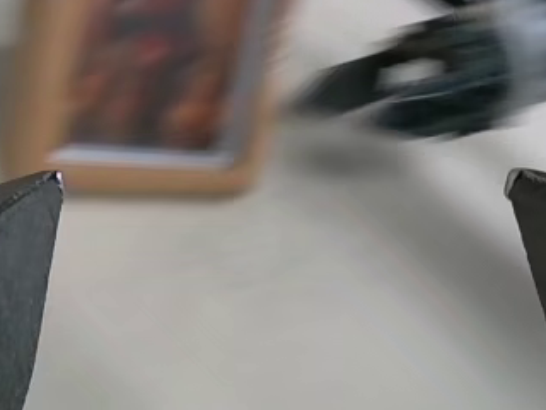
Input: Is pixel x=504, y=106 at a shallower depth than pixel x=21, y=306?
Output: no
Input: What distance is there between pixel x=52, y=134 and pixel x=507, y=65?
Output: Around 20 cm, point to point.
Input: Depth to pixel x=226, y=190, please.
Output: It's about 31 cm away.
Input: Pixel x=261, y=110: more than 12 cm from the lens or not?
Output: yes
